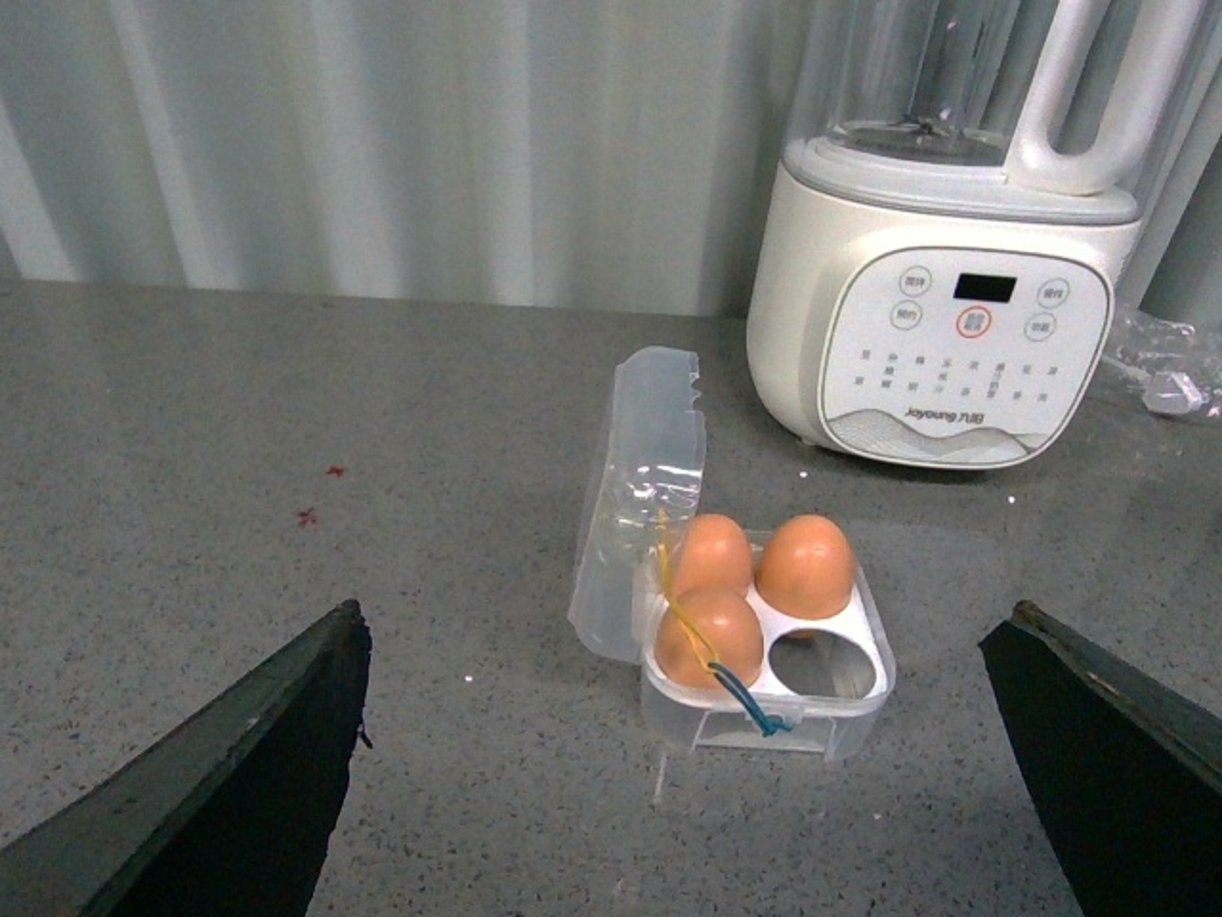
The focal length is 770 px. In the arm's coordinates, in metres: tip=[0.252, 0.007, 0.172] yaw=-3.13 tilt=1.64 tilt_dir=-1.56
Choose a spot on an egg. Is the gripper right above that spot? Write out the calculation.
Egg: at (808, 564)
Spot straight below the gripper: below the picture
Error right in the picture ~ 0.078 m
Error up in the picture ~ 0.184 m
Picture right, in the arm's axes = (cos(yaw), sin(yaw)) = (cos(-3.13), sin(-3.13)) = (-1.000, -0.012)
Picture up, in the arm's axes = (-sin(yaw), cos(yaw)) = (0.012, -1.000)
Move = error right * picture right + error up * picture up = 0.078 * (-1.000, -0.012) + 0.184 * (0.012, -1.000) = (-0.076, -0.185) m
Goal = tip + move = (0.252, 0.007) + (-0.076, -0.185) = (0.176, -0.178) m
Distance to move = sqrt((-0.076)**2 + (-0.185)**2) = 0.200 m
Lined up (within 0.02 m)? 0.200 >= 0.02, so no
